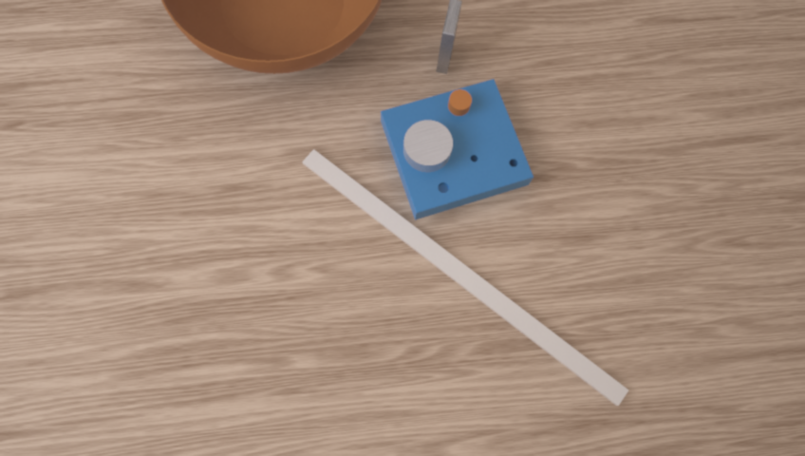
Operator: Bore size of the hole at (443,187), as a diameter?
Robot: 0.008 meters
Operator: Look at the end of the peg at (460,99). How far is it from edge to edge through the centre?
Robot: 0.016 meters
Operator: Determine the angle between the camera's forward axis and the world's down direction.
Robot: 16°
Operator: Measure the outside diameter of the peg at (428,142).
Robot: 0.034 meters
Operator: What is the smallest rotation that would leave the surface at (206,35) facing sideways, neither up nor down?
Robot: 48°
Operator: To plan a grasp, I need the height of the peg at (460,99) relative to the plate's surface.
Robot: 0.010 meters
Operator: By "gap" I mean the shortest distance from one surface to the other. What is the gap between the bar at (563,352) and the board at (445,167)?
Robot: 0.005 meters
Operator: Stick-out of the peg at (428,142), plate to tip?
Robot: 0.013 meters
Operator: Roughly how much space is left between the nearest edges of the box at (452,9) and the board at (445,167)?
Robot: 0.022 meters
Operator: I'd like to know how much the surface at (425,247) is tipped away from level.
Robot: 0°
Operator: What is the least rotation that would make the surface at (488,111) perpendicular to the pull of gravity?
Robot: 0°
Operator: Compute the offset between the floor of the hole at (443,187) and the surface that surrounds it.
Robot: 0.004 meters
